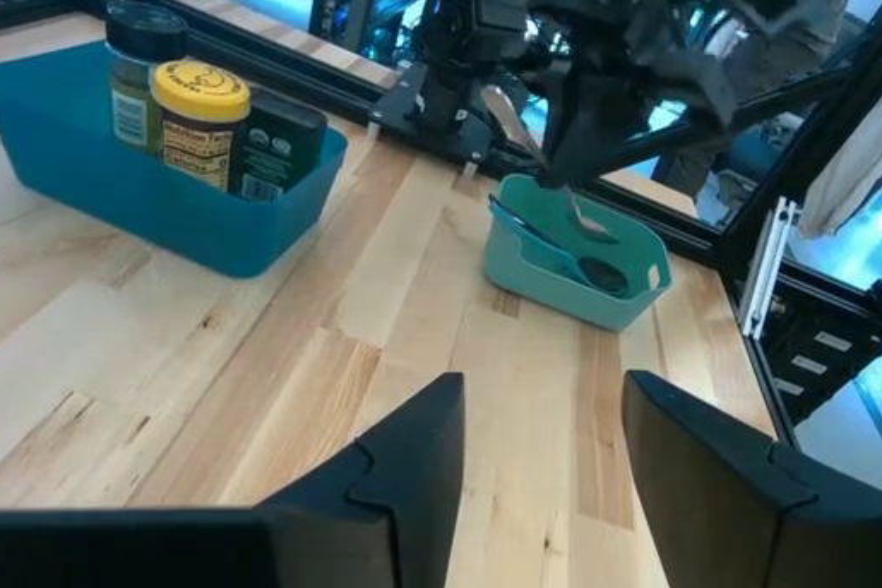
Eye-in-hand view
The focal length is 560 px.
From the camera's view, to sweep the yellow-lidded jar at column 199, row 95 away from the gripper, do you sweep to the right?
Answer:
no
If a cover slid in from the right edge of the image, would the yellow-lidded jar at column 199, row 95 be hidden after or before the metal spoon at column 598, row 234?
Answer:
after
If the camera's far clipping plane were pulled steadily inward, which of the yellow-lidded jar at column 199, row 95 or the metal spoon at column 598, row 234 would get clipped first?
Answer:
the metal spoon
